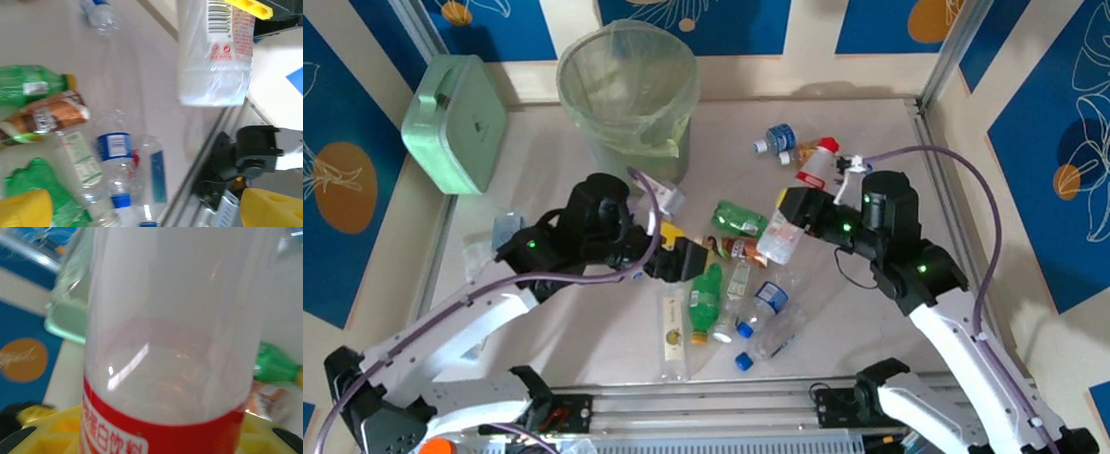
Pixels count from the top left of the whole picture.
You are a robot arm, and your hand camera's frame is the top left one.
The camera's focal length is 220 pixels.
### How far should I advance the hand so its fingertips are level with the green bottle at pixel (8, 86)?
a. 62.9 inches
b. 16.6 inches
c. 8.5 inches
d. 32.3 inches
c

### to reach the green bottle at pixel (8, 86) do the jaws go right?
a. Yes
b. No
b

